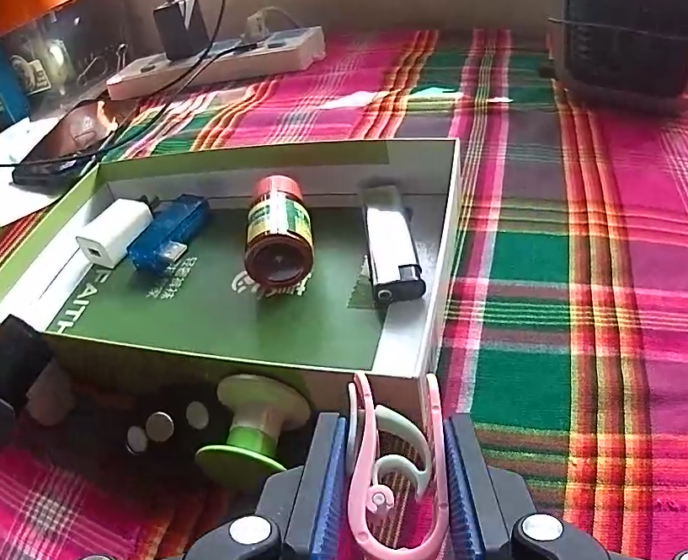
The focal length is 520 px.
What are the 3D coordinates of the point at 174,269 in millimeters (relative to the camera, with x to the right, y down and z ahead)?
(-92, -6, 272)

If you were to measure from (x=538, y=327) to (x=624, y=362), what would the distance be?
0.039 metres

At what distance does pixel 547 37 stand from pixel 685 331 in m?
0.398

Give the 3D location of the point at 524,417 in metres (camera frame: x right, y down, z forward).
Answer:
(0.064, 0.049, 0.173)

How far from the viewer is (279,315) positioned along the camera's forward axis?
23.2 centimetres

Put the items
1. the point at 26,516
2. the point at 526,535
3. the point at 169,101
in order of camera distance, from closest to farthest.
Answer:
the point at 526,535, the point at 26,516, the point at 169,101

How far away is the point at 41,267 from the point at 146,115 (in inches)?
10.18

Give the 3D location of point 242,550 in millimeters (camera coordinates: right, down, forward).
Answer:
(-17, 41, 72)

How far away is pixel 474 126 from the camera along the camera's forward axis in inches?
13.18

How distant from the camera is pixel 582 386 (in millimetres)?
176

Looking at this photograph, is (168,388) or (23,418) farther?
(23,418)

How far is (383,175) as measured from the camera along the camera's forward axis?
0.908 feet

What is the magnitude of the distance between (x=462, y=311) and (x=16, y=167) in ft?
1.295

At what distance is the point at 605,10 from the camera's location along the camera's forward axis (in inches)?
11.51

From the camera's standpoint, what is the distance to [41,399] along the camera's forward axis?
0.665 ft

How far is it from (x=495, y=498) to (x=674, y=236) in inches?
8.34

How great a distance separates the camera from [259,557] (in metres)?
0.072

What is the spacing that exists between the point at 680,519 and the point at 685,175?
0.220 meters

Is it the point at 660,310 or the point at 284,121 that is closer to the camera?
the point at 660,310

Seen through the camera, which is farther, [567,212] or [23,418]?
[567,212]

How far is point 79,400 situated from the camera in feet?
0.715

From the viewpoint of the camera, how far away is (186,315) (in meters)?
0.244

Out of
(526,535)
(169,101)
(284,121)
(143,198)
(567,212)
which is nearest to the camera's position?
(526,535)
